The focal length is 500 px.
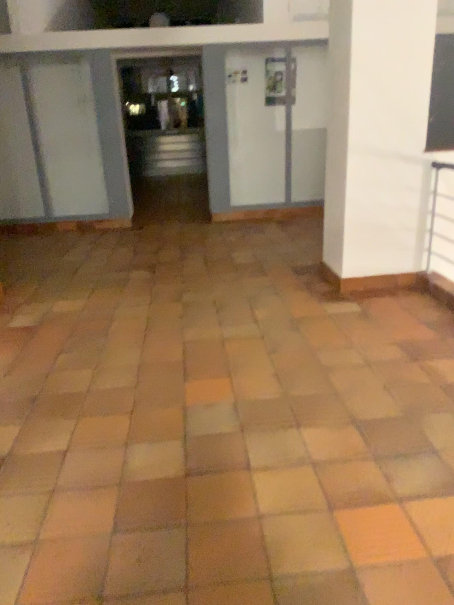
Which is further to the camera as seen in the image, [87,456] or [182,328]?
[182,328]

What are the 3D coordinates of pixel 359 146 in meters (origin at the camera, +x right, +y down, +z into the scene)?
(0.95, -1.07, 3.55)

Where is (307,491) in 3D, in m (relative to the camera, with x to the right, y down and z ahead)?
(0.31, 0.73, 1.86)

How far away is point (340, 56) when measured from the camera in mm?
3354

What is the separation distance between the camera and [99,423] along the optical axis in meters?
2.35

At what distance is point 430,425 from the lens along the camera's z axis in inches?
87.2

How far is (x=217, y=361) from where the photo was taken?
114 inches

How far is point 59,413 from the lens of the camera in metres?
2.45

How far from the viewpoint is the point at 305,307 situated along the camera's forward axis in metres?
3.66

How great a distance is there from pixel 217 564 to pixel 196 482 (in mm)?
401

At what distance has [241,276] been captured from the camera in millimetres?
4402

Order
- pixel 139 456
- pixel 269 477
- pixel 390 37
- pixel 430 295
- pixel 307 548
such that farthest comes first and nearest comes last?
pixel 430 295 > pixel 390 37 > pixel 139 456 > pixel 269 477 > pixel 307 548

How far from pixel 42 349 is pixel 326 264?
2307 millimetres

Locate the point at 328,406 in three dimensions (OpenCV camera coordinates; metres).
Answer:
(0.50, 0.54, 2.41)

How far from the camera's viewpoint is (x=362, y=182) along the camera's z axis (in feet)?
11.9

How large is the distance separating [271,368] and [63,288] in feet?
7.54

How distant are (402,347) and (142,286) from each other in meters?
2.23

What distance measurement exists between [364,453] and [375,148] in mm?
2323

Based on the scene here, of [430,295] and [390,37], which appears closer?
[390,37]

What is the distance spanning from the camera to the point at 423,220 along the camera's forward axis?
377 centimetres

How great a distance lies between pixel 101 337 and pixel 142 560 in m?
1.87

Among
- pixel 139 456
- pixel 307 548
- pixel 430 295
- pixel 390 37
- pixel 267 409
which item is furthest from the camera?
pixel 430 295
